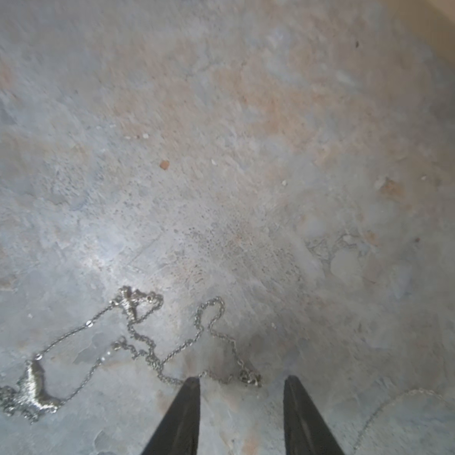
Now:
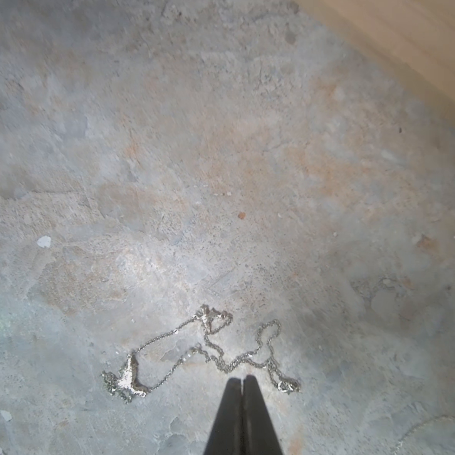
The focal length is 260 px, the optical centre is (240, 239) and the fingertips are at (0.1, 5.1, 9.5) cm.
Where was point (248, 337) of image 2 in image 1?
[184, 321]
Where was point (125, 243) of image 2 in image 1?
[7, 212]
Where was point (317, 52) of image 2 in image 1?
out of view
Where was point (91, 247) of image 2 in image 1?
out of view
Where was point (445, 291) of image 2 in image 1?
[413, 244]
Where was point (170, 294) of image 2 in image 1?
[78, 276]
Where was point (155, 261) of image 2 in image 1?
[53, 233]
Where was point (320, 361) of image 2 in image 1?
[274, 342]
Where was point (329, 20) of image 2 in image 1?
out of view
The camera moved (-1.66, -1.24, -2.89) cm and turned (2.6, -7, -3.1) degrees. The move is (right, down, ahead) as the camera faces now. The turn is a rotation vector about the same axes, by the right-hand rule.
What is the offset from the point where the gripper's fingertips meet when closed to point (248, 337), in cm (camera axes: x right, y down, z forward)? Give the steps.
Same point in image 1: (184, 321)
Lens distortion: small
Without the rotation = (184, 321) rotated by (-2.6, 7, 3.1) degrees = (211, 330)
Parallax in x = 211 - 248 = -37 px
Pixels from centre = 211 - 240 = -29 px
Depth = (focal length * move right - pixels from centre * move ahead) / parallax = (260 * (-1.66) - (-29) * (-2.89)) / (-37) = (-431.6 - 83.81) / (-37) = -515.41 / (-37) = 13.9 cm
Right of the camera ≈ 0.4 cm
Down from the camera ≈ 4.9 cm
From the fingertips = (right, down, depth) - fingertips = (0.4, 4.9, 13.9) - (0.1, 5.1, 9.5) = (0.3, -0.2, 4.4) cm
Would the fingertips close on that exact spot? no
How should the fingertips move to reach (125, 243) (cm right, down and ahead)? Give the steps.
Same point in image 1: (7, 212)
Lens distortion: small
Without the rotation = (7, 212) rotated by (-2.6, 7, 3.1) degrees = (61, 215)
Parallax in x = 61 - 125 = -64 px
Pixels from centre = 61 - 240 = -179 px
Depth = (focal length * move right - pixels from centre * move ahead) / parallax = (260 * (-1.66) - (-179) * (-2.89)) / (-64) = (-431.6 - 517.31) / (-64) = -948.91 / (-64) = 14.8 cm
Right of the camera = (x - centre x) * depth / focal length = (125 - 240) * 14.8 / 260 = -6.5 cm
Down from the camera = (y - centre y) * depth / focal length = (243 - 239) * 14.8 / 260 = 0.2 cm
From the fingertips = (right, down, depth) - fingertips = (-6.5, 0.2, 14.8) - (0.1, 5.1, 9.5) = (-6.6, -4.9, 5.3) cm
Would the fingertips close on that exact spot? no
